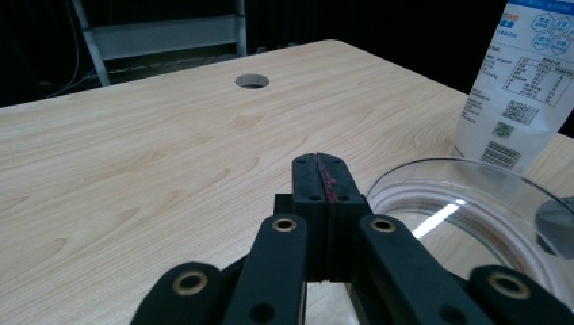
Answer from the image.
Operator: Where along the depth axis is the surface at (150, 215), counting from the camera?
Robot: 9.2 in
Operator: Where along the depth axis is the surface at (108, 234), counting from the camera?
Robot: 8.5 in
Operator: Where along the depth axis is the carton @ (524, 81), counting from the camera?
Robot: 9.3 in
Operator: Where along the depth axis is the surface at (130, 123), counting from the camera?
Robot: 12.8 in
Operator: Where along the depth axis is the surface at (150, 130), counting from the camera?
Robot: 12.5 in
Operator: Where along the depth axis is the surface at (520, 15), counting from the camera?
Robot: 9.0 in
